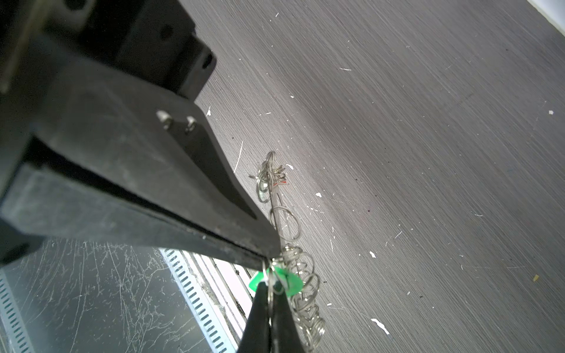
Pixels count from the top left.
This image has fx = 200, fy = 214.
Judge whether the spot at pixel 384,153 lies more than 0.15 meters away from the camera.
yes

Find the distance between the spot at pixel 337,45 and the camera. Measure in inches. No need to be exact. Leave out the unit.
16

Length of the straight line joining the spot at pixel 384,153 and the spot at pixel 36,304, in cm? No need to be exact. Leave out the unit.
78

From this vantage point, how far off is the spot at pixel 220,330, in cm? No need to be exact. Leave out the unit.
37

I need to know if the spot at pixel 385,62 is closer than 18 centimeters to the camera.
no

